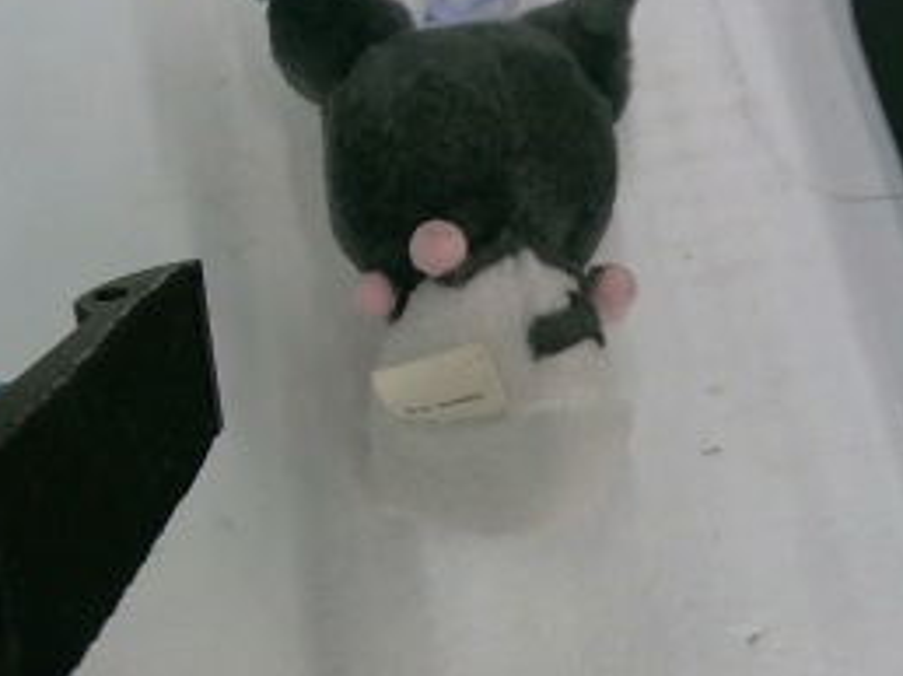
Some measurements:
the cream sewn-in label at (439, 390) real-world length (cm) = 1.8
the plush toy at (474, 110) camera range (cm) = 13.8
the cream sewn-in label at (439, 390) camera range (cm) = 11.7
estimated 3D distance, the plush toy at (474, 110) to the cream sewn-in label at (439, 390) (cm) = 5.2
